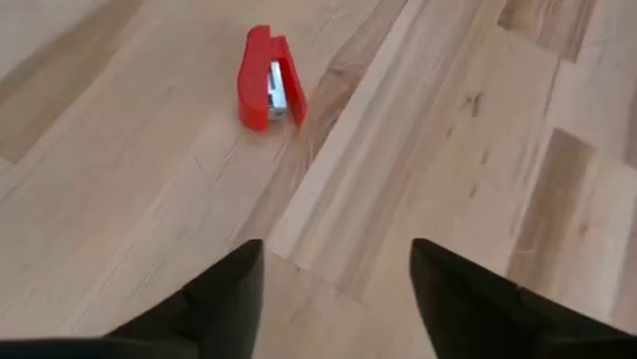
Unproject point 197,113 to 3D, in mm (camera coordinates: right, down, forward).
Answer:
(-49, -26, 154)

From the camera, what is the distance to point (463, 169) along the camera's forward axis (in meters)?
0.163

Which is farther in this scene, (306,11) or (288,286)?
(306,11)

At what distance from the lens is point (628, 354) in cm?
4.3

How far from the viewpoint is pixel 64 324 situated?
4.75 inches

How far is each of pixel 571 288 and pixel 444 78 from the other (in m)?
0.103

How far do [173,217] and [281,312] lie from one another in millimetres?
52

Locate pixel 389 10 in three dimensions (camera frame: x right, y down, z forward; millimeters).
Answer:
(35, -82, 188)

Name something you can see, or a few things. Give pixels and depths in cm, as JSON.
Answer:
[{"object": "red stapler", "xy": [270, 79], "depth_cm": 14.6}]

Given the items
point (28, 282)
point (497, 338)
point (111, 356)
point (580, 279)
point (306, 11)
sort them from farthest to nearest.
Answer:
point (306, 11), point (580, 279), point (28, 282), point (497, 338), point (111, 356)

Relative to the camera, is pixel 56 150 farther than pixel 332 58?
No

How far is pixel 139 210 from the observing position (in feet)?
0.450

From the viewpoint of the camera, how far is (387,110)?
168 millimetres

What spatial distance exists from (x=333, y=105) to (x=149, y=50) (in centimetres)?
8.2

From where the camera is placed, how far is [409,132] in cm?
16.6

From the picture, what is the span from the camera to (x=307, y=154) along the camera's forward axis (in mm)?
155

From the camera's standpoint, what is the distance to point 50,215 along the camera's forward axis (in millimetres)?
132

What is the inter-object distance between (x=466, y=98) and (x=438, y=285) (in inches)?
4.52
